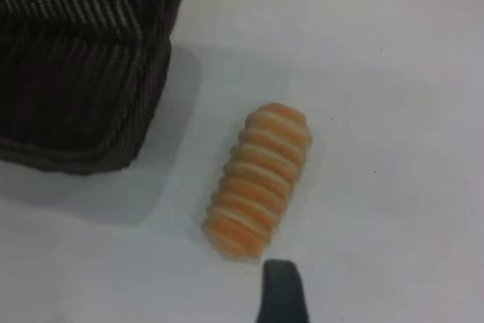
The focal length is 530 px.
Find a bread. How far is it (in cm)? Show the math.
Position in the image: (263, 168)
Opposite edges: (225, 166), (289, 195)
Size in the image = sqrt((289 - 225)^2 + (195 - 166)^2) = 70 px
Physical size ≈ 6.0 cm
Distance = focal length * physical size / size in the image = 530 * 6.0 / 70 = 45.4 cm
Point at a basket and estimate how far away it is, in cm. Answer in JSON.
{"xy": [49, 47], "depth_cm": 55.0}
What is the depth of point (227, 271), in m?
0.452
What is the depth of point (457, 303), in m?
0.433
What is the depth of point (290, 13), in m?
0.561
